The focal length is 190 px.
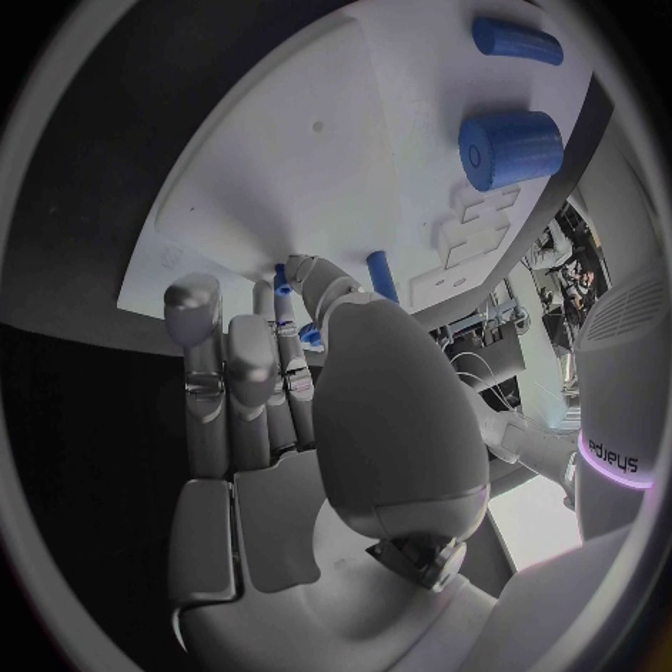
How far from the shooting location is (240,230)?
0.081 m

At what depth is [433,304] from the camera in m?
0.354

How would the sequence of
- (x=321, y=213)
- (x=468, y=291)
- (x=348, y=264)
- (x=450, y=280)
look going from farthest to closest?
(x=468, y=291)
(x=450, y=280)
(x=348, y=264)
(x=321, y=213)

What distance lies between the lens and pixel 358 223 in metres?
0.105

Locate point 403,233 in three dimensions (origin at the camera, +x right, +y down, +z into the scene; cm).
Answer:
(5.4, -6.6, 14.1)

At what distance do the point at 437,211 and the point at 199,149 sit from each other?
153 millimetres

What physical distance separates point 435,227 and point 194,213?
0.171 metres

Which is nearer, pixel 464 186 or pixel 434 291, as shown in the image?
pixel 464 186

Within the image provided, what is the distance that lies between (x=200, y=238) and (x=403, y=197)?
0.120m

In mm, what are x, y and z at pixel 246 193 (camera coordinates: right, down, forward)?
(-37, -48, 66)

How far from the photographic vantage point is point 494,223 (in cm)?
12.2

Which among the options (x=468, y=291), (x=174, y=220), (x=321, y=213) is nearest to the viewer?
(x=174, y=220)

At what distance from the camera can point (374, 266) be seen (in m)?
0.134

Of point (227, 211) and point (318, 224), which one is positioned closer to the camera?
point (227, 211)

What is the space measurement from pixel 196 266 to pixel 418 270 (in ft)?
0.709

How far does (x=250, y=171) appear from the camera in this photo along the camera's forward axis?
5.9 cm

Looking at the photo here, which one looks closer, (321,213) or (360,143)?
(360,143)

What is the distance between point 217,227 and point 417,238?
15.2 cm

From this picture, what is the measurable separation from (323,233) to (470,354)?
1.675 m

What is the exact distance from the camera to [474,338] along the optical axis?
1.348 meters

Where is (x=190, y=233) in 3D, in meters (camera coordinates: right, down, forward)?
(-0.067, -0.038, 0.069)

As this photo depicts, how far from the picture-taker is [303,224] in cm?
9.4

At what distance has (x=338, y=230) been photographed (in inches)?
4.18
